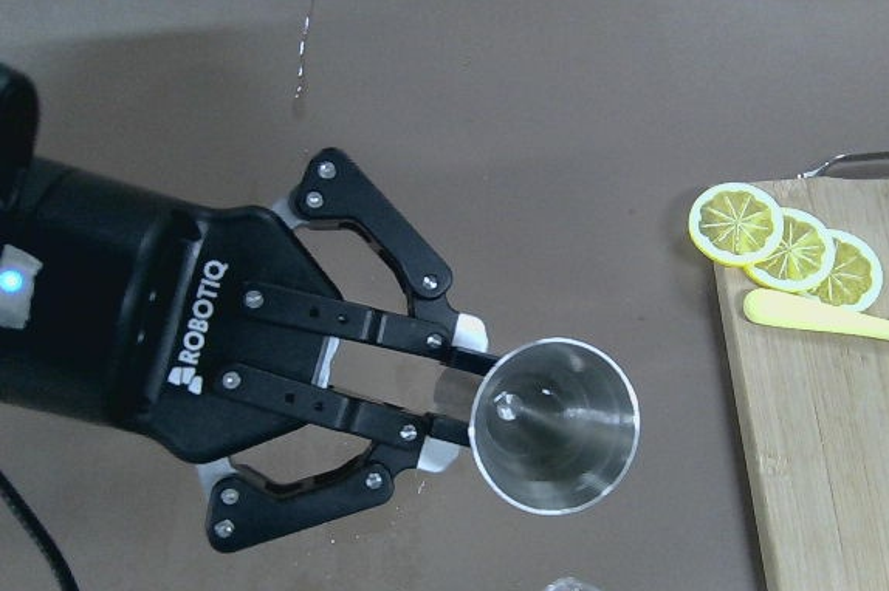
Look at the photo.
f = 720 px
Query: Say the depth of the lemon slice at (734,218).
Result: approximately 18.0 inches
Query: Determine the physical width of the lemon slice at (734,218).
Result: approximately 2.3 inches
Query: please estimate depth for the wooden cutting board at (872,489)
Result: approximately 16.7 inches
